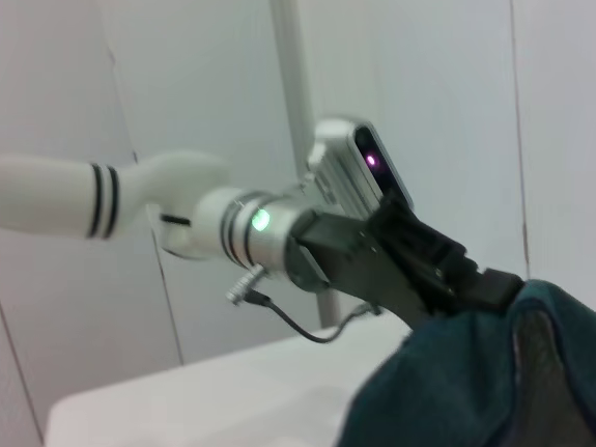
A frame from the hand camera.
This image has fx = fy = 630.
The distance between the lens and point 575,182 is 0.577 meters.
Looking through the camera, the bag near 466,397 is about 0.283 meters away.
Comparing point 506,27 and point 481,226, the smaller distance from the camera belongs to point 506,27.
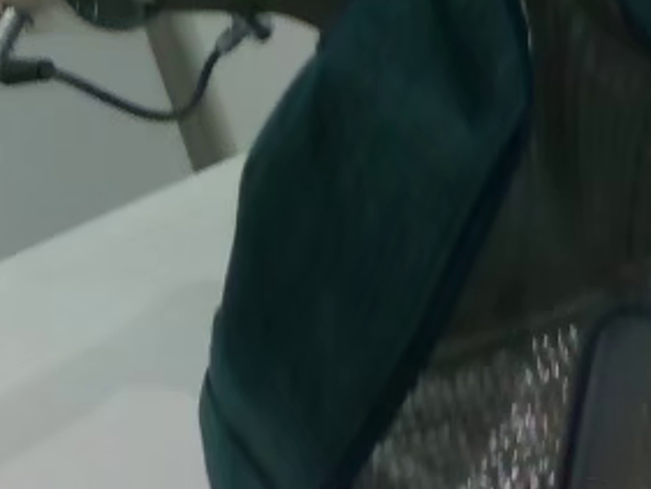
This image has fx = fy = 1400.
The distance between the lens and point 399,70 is 0.313 meters.
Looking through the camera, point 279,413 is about 0.359 meters away.
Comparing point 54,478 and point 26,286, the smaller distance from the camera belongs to point 54,478.
